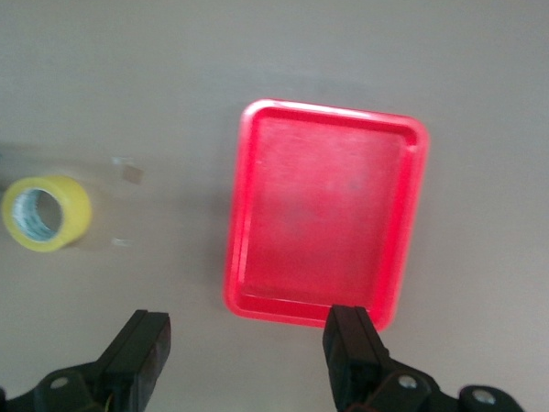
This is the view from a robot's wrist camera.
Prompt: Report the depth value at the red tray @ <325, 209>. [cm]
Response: About 55 centimeters.

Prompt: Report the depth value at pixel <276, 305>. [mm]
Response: About 568 millimeters.

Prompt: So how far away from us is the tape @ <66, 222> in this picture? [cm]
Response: About 51 centimeters.

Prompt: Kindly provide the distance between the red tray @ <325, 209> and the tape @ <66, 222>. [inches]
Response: About 15 inches.

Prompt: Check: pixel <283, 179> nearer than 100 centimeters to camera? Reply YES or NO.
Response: YES.

